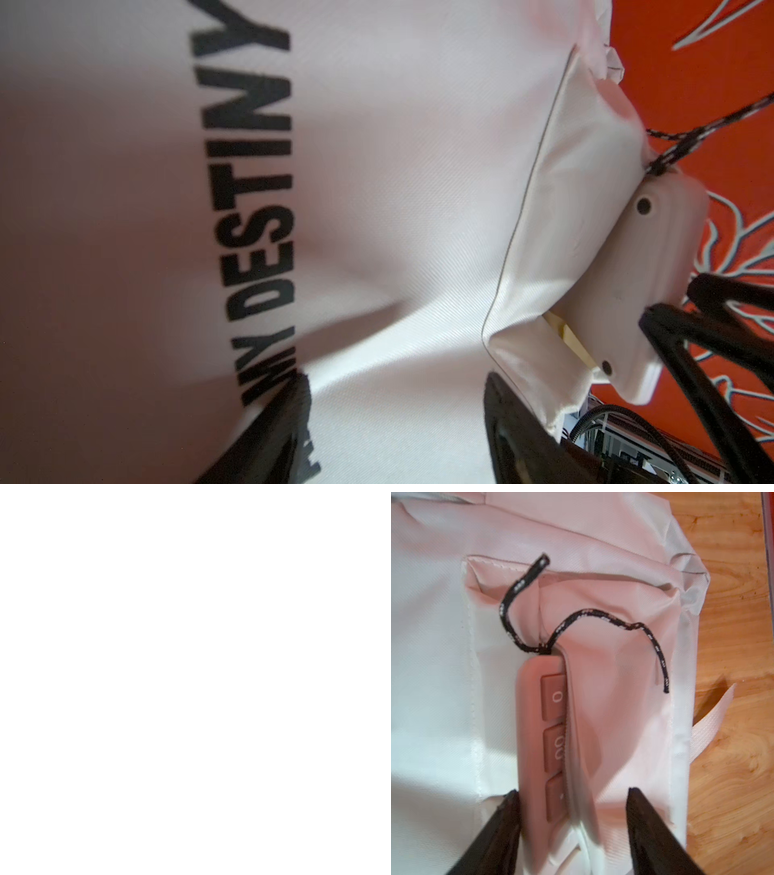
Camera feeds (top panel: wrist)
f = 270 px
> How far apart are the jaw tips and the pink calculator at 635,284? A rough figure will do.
154 millimeters
